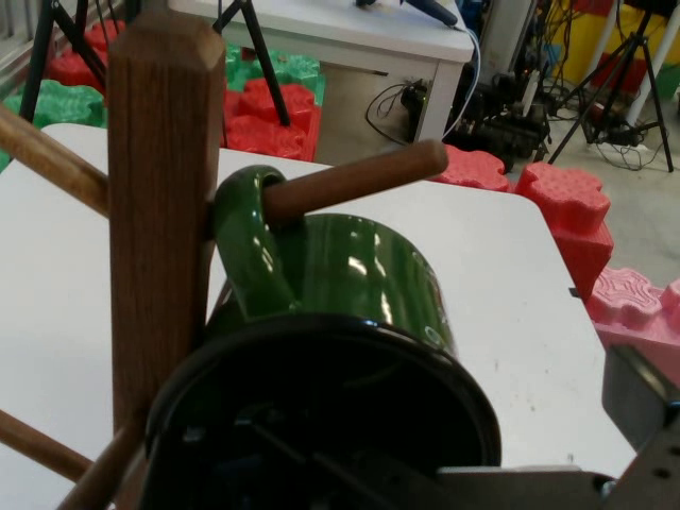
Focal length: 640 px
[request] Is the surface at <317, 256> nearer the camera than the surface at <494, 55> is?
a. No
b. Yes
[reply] b
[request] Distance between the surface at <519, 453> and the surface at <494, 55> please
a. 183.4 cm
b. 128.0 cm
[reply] a
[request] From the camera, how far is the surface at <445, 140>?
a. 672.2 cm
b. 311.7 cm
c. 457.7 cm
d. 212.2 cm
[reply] d
